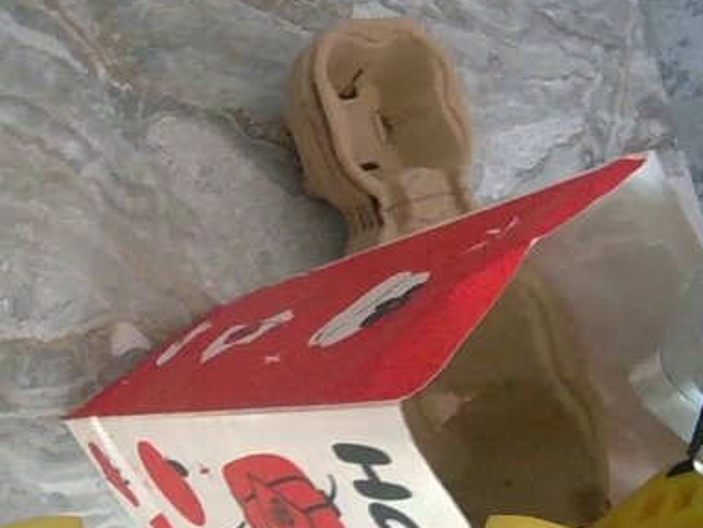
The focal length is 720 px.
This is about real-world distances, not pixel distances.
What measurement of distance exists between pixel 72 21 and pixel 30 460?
0.237m

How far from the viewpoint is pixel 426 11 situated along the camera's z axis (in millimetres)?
557

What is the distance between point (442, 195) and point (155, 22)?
0.196 meters

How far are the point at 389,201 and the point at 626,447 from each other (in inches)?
8.20

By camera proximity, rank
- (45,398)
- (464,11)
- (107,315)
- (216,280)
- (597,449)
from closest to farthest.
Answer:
(597,449), (45,398), (107,315), (216,280), (464,11)

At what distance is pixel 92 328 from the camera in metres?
0.361

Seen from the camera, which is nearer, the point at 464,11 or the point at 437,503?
the point at 437,503

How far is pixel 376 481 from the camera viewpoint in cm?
16.0

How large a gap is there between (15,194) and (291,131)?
0.155 meters

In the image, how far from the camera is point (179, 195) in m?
0.405

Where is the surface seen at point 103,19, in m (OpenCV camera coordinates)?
(-0.140, -0.139, 0.399)

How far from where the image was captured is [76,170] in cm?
37.3

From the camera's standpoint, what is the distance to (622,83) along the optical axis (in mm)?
693

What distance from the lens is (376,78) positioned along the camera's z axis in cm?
45.5

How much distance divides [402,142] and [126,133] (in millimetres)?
171

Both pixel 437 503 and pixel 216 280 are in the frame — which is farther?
pixel 216 280

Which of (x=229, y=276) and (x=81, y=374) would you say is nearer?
(x=81, y=374)

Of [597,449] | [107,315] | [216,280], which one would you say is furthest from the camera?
[216,280]

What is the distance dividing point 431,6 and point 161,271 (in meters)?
0.311

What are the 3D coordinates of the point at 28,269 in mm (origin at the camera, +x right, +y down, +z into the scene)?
(-162, 3, 348)

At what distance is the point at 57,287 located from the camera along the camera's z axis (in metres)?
0.354

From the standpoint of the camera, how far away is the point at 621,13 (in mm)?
717

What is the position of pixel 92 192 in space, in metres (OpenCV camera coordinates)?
(-0.138, -0.038, 0.376)
